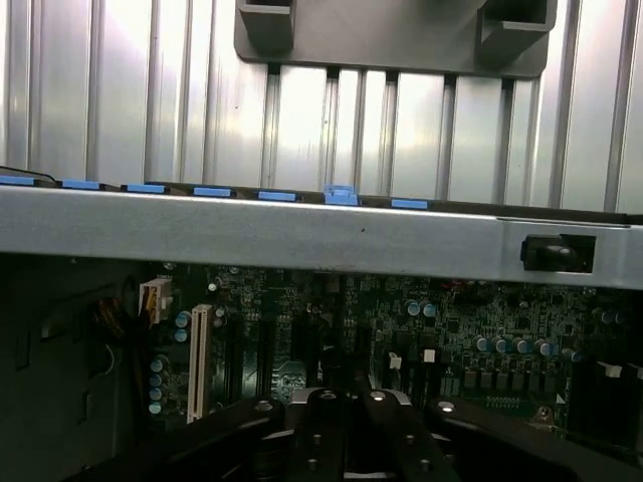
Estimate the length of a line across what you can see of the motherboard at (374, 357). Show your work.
Physical span: about 27.6 cm
Endpoints: (151, 346), (575, 368)
Span in the image = sqrt((575 - 151)^2 + (368 - 346)^2) = 425 px
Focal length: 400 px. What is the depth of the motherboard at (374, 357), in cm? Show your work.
Depth = focal length * physical span / span in the image = 400 * 27.6 / 425 = 26.0 cm
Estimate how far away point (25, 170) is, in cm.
26.1
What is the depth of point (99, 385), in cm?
20.8
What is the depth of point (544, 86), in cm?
26.6
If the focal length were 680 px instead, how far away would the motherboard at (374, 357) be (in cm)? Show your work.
Depth = focal length * physical span / span in the image = 680 * 27.6 / 425 = 44.2 cm
